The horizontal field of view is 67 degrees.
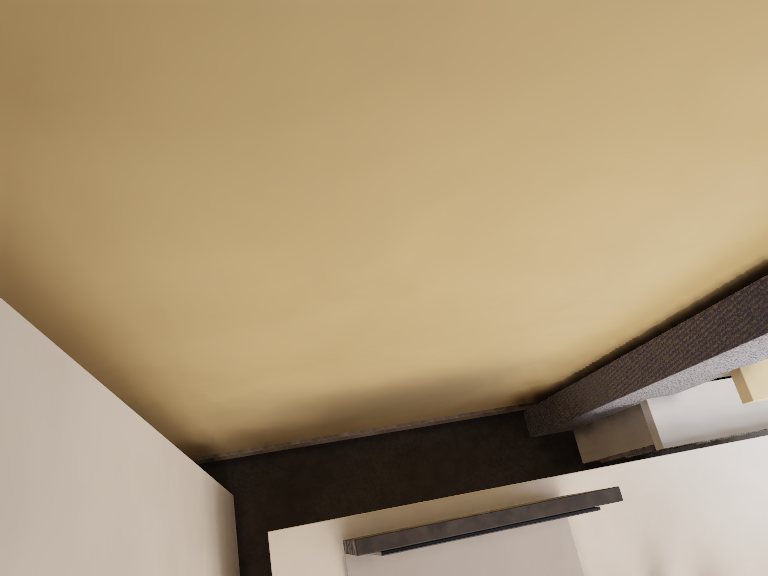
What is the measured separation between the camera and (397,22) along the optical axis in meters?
0.428

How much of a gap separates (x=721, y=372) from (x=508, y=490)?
63.7 cm

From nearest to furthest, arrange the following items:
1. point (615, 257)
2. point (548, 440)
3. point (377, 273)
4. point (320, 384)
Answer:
point (377, 273)
point (615, 257)
point (320, 384)
point (548, 440)

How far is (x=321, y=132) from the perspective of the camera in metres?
0.529

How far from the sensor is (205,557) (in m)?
1.241

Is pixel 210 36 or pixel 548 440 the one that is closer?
pixel 210 36

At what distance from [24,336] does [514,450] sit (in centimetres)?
212.0

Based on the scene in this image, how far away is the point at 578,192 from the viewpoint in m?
0.729

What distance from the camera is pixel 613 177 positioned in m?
0.710

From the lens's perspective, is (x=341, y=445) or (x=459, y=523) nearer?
(x=459, y=523)

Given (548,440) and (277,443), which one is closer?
(277,443)

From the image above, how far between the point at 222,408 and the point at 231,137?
1.060 metres

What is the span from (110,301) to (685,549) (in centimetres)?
150.3

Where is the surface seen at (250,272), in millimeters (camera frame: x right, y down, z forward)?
(-176, -20, 768)

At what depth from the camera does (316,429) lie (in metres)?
1.973

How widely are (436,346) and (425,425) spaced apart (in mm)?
1077

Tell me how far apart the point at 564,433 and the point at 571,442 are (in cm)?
4.3

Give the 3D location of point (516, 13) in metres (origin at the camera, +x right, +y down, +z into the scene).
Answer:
(0.100, -0.208, 0.441)

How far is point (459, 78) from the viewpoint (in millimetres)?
496

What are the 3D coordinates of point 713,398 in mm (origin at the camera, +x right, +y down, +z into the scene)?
(1021, 342, 1808)

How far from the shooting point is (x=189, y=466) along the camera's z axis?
116.4 cm

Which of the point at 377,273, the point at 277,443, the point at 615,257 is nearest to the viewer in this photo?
the point at 377,273

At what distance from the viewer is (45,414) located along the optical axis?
0.463 metres
